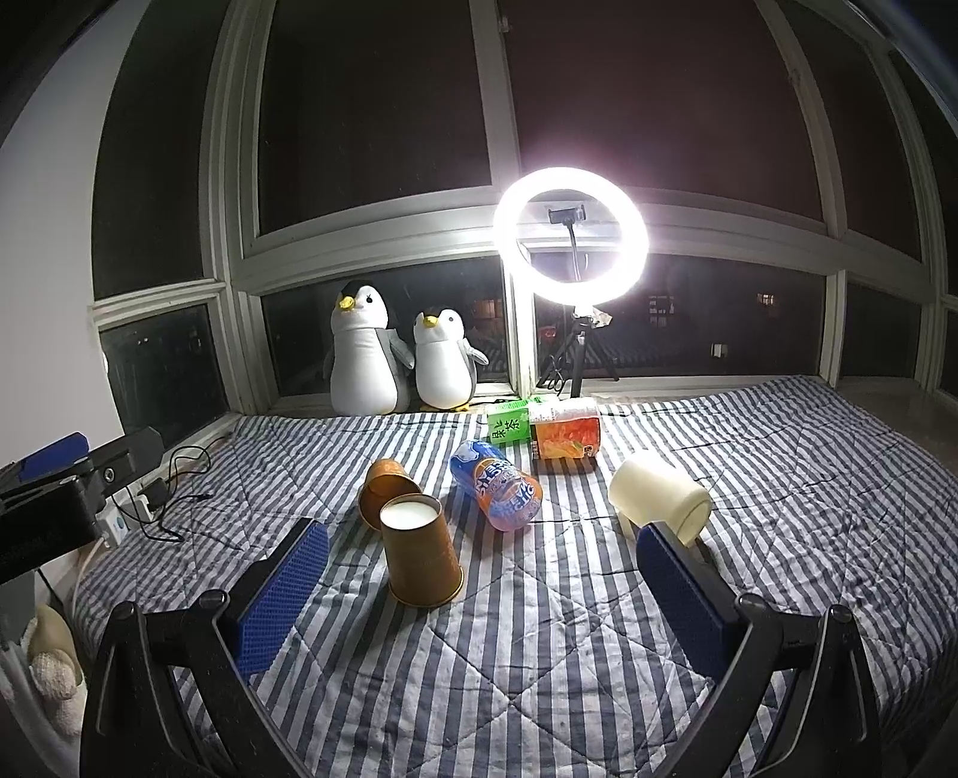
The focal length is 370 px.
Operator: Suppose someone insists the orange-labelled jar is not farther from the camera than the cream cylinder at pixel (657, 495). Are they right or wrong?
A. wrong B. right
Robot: A
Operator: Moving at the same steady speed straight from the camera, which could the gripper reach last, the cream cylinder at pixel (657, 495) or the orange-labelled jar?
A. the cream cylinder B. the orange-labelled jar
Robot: B
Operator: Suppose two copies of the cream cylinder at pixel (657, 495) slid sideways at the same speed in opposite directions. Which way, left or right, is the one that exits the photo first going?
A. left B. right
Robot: B
